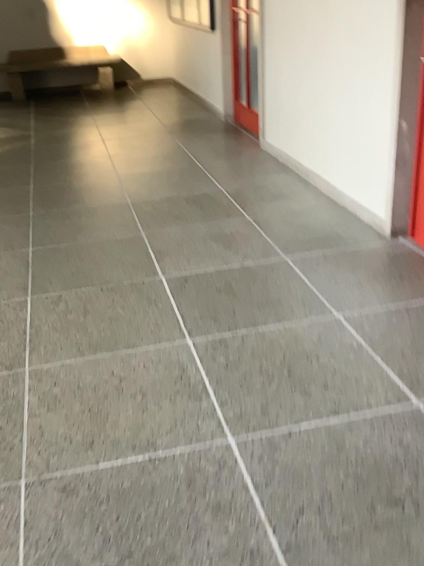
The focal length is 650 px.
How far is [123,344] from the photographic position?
9.38 feet

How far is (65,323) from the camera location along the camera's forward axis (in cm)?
305

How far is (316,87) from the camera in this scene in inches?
177

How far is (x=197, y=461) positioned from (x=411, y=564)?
71 centimetres

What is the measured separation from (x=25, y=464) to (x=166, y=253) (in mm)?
1771

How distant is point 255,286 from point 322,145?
1658 mm

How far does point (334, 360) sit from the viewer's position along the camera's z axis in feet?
8.81

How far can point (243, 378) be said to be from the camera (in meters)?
2.59

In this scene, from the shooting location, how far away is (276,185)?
15.7 ft

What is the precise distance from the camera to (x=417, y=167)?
3.52 meters

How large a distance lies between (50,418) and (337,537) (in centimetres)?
110

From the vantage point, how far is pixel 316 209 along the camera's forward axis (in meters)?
4.28

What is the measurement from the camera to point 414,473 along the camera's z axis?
209cm

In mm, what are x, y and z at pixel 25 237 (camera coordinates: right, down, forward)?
(-1174, -285, 4082)

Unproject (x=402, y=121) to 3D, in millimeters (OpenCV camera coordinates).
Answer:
(991, -842, 3399)

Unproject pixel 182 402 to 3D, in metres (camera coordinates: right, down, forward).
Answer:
(-0.11, 0.45, 2.47)

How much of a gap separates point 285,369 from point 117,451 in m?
0.77

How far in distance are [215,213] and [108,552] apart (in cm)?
275
